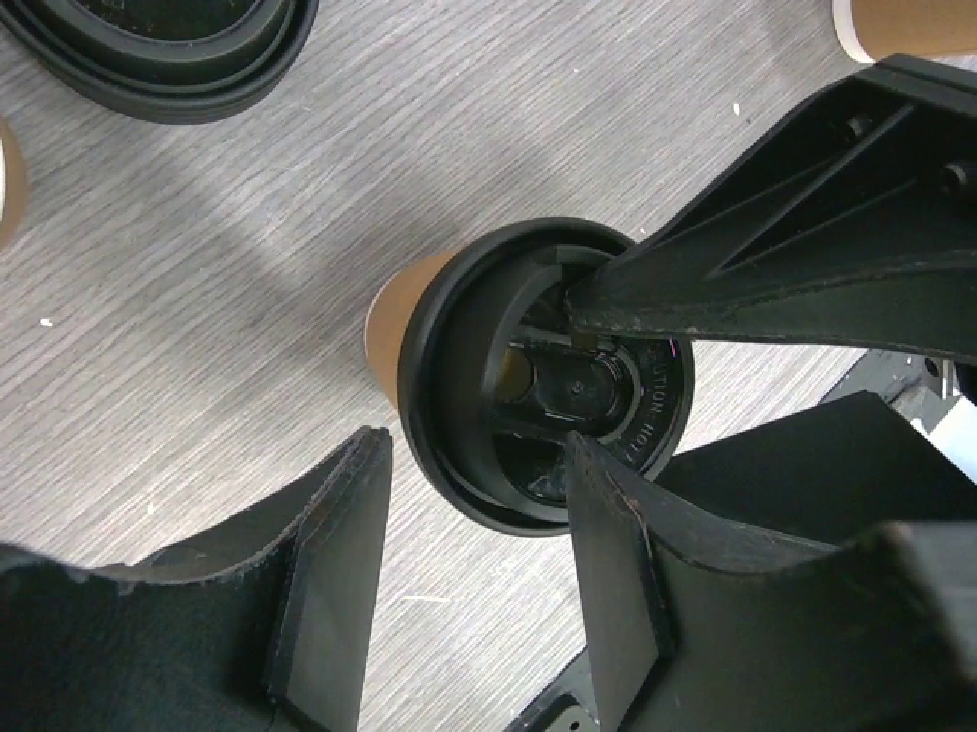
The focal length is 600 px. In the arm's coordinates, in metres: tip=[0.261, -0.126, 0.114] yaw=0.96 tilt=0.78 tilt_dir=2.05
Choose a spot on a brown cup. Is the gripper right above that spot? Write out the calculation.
Brown cup: at (877, 29)
Spot straight below the gripper: (476, 442)
Error right in the picture ≈ 0.255 m
Error up in the picture ≈ 0.155 m
Picture right, in the arm's axes = (cos(yaw), sin(yaw)) = (cos(0.96), sin(0.96)) = (0.574, 0.819)
Picture up, in the arm's axes = (-sin(yaw), cos(yaw)) = (-0.819, 0.574)
Move = error right * picture right + error up * picture up = 0.255 * (0.574, 0.819) + 0.155 * (-0.819, 0.574) = (0.019, 0.298) m
New position = tip + move = (0.261, -0.126) + (0.019, 0.298) = (0.280, 0.172) m
Distance to move = sqrt(0.019^2 + 0.298^2) = 0.299 m
Lined up (within 0.02 m)? 0.299 >= 0.02, so no
